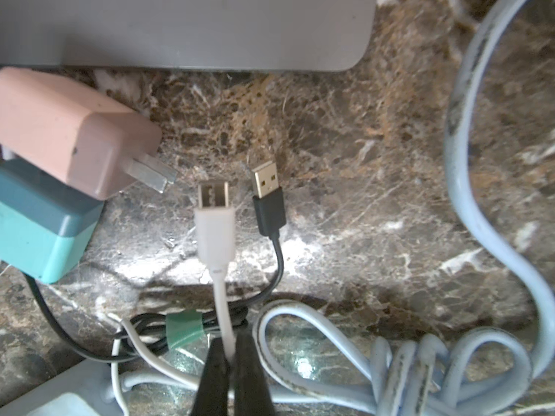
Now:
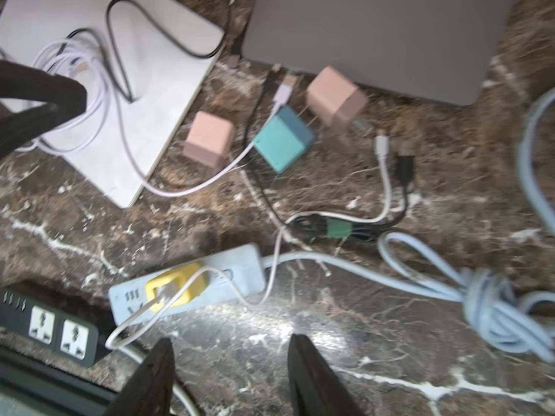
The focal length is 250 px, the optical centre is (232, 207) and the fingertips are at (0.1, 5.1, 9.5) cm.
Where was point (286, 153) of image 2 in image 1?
[46, 256]
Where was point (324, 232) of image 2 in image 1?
[164, 344]
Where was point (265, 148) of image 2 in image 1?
[6, 256]
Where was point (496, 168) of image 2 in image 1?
[414, 169]
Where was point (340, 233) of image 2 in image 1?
[187, 339]
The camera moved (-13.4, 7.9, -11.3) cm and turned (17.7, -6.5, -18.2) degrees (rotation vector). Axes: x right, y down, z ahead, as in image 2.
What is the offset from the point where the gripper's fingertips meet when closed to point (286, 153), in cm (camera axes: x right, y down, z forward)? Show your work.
Match in image 1: (46, 256)
Lens distortion: small
With the camera's turn undone = (46, 256) rotated by (-17.7, 6.5, 18.2) degrees = (57, 276)
Shift in x = 57 − 286 = -229 px
Pixels from centre = 57 − 232 = -175 px
Depth = (focal length × move right − pixels from centre × move ahead) / shift = (250 × (-13.4) − (-175) × (-11.3)) / (-229) = (-3350 − 1977.5) / (-229) = -5327.5 / (-229) = 23.3 cm
Right of the camera ≈ 5.1 cm
Down from the camera ≈ -4.7 cm
Offset = (right, down, depth) − fingertips = (5.1, -4.7, 23.3) − (0.1, 5.1, 9.5) = (5.0, -9.8, 13.8) cm
Would closing now pinch that exact spot? no
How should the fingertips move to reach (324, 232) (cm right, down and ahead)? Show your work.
Match in image 1: (164, 344)
Lens distortion: small
With the camera's turn undone = (164, 344) rotated by (-17.7, 6.5, 18.2) degrees = (120, 426)
Shift in x = 120 − 324 = -204 px
Pixels from centre = 120 − 232 = -112 px
Depth = (focal length × move right − pixels from centre × move ahead) / shift = (250 × (-13.4) − (-112) × (-11.3)) / (-204) = (-3350 − 1265.6) / (-204) = -4615.6 / (-204) = 22.6 cm
Right of the camera ≈ 8.3 cm
Down from the camera ≈ 2.1 cm
Offset = (right, down, depth) − fingertips = (8.3, 2.1, 22.6) − (0.1, 5.1, 9.5) = (8.2, -3.0, 13.1) cm
Would closing now pinch that exact spot? no
